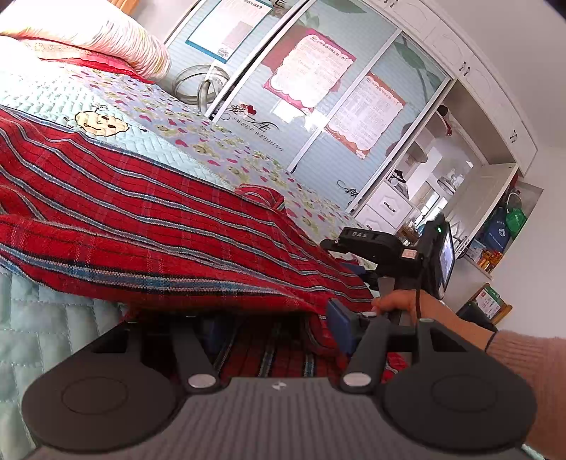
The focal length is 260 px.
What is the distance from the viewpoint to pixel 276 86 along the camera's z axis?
1.686 m

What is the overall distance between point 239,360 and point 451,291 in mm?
2606

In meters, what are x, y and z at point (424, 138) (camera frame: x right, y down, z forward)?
(1.316, -0.935, 2.024)

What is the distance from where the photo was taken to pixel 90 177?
0.156 meters

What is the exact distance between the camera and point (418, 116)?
68.60 inches

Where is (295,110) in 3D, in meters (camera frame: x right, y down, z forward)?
(0.108, -0.946, 1.744)

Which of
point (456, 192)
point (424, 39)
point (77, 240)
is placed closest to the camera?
point (77, 240)

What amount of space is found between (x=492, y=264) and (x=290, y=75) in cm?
239.3

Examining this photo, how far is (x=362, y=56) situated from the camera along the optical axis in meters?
1.570

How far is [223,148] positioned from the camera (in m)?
0.635

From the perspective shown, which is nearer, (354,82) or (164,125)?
(164,125)

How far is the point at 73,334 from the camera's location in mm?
82

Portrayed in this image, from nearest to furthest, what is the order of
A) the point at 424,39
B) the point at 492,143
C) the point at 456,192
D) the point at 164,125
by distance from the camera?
the point at 164,125
the point at 424,39
the point at 492,143
the point at 456,192

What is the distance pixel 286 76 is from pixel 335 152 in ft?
2.241

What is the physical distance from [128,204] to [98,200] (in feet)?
0.078

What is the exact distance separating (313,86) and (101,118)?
1.767 metres

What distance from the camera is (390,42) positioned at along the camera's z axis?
1499 millimetres

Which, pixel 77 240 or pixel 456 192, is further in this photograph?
pixel 456 192

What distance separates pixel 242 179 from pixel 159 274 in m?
0.417

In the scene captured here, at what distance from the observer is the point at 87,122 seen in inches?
9.56

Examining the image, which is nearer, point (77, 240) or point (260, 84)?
point (77, 240)

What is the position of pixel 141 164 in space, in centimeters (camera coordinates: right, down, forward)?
(-12.2, -6.8, 20.4)

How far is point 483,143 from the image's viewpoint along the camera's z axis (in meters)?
2.019
